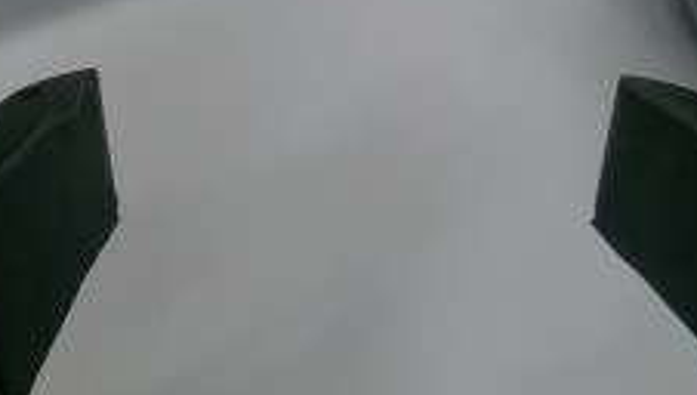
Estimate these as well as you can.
Prompt: hey which is further back, point (32, 337) or point (232, 158)
Response: Point (232, 158).

Prompt: What's the distance between point (32, 337) and point (353, 118), in cm? Round it.
Response: 14 centimetres.

Prompt: Measure how far point (414, 121) and point (547, 254) are from each other. Report lengths in cm. Round it.
Response: 5 centimetres.

Prompt: Depth reading at point (353, 118), in cm? Round it.
Response: 21 centimetres.

